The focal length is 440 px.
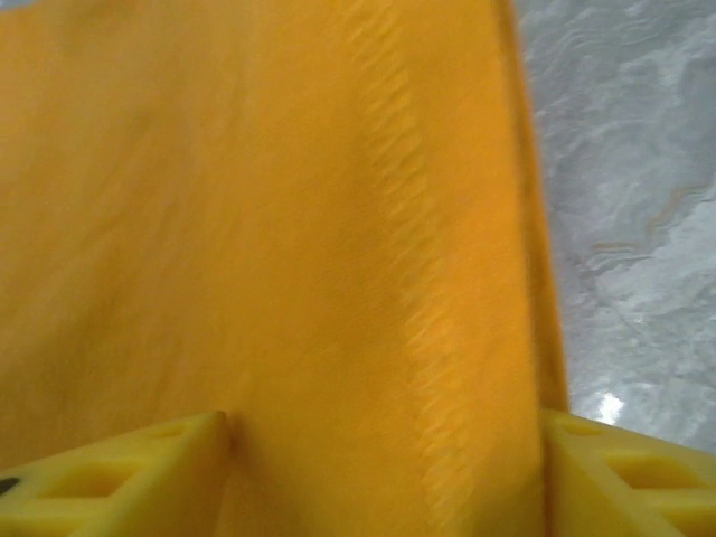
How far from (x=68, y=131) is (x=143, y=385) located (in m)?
0.084

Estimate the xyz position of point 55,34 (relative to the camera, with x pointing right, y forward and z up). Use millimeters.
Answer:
(-102, 144, 78)

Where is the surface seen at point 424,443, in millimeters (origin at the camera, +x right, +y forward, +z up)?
(12, 87, -34)

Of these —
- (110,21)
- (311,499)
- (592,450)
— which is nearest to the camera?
(592,450)

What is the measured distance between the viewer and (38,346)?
12.0cm

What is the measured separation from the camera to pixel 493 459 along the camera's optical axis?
0.083 meters

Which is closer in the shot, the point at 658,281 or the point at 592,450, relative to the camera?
the point at 592,450

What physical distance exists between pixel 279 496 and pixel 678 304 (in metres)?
0.119

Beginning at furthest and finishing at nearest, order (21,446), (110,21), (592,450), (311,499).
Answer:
(110,21), (21,446), (311,499), (592,450)

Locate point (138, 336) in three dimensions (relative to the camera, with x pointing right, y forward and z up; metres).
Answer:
(-0.061, 0.119, -0.018)

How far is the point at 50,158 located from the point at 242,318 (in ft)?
0.280

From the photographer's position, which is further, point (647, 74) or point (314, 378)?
point (647, 74)

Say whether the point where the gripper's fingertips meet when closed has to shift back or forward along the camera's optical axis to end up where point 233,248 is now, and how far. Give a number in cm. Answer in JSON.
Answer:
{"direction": "forward", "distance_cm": 2.2}

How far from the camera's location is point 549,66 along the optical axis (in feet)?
0.480

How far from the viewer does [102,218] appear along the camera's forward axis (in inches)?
4.98

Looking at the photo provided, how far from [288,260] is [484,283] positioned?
0.046 metres

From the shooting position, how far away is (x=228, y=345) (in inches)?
4.31

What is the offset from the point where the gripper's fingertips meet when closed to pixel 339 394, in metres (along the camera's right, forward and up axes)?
(-0.006, 0.000, 0.008)

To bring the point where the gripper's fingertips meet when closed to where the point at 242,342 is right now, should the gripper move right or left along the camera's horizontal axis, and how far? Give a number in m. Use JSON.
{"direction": "left", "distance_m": 0.031}

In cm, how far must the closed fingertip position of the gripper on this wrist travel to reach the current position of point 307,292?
3.4

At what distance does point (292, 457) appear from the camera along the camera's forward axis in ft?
0.307

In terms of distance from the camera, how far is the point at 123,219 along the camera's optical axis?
0.126 meters

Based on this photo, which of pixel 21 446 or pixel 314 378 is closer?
pixel 314 378

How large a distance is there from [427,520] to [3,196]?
0.491ft

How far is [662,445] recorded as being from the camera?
0.071m

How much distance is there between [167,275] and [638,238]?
0.137 m

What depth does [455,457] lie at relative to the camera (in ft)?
0.276
